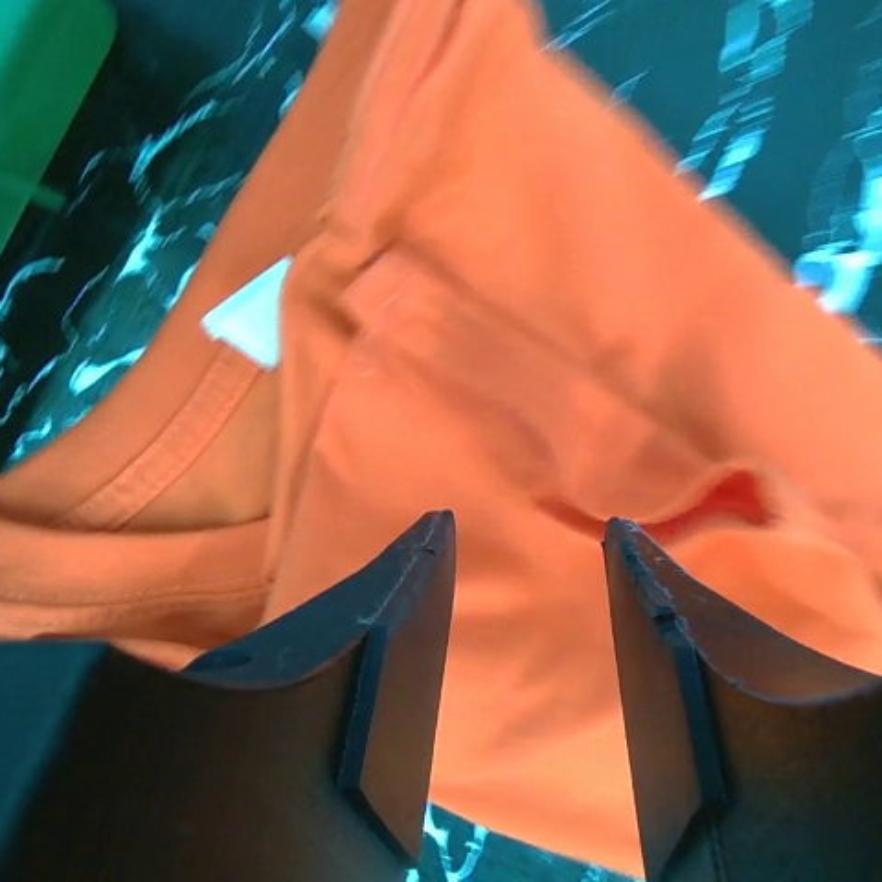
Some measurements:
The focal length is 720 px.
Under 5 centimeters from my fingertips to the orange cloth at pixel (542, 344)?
No.
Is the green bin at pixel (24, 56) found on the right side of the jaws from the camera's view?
No.
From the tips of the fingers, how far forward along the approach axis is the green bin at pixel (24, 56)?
The remaining forward travel before the fingers are even with the green bin at pixel (24, 56) is 0.059 meters.
